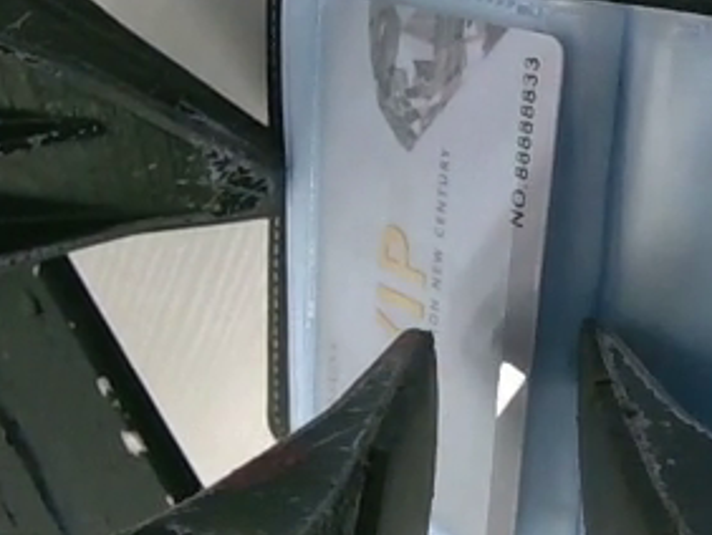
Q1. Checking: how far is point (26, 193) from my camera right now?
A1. About 19.0 cm.

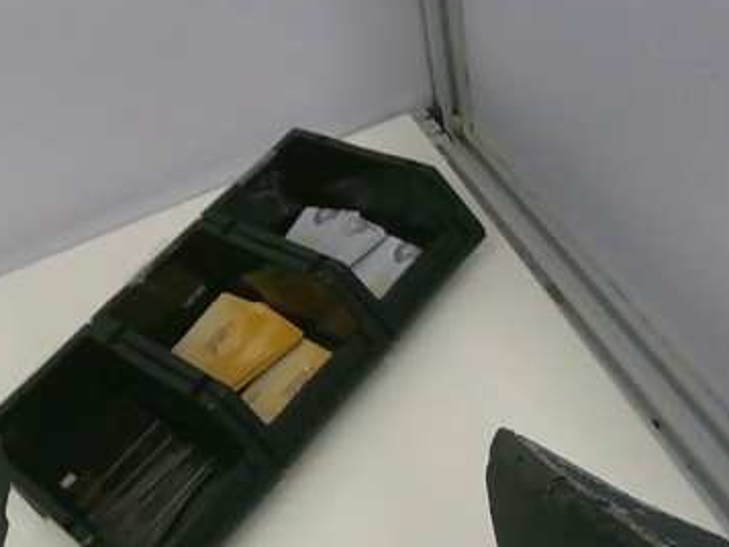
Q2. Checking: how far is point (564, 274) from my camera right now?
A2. About 63.5 cm.

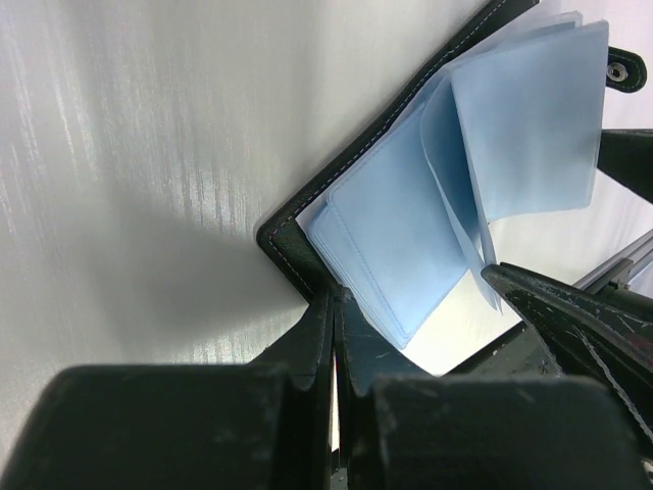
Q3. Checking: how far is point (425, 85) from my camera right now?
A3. About 14.6 cm.

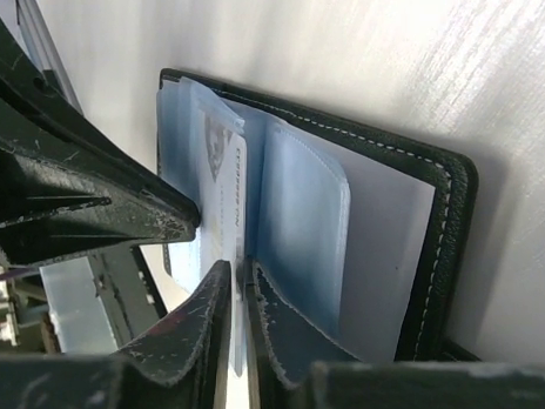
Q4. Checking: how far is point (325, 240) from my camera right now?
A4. About 12.2 cm.

